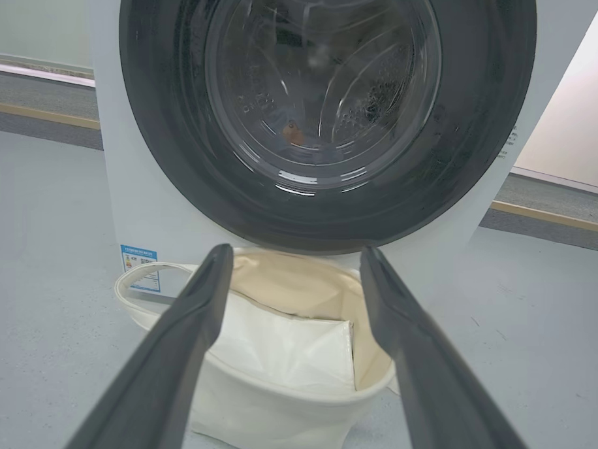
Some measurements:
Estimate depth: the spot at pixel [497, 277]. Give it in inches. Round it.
38
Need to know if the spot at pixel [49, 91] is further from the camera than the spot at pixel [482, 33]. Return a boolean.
True
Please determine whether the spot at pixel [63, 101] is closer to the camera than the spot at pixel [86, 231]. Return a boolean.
False
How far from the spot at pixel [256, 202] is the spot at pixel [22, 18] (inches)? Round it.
59
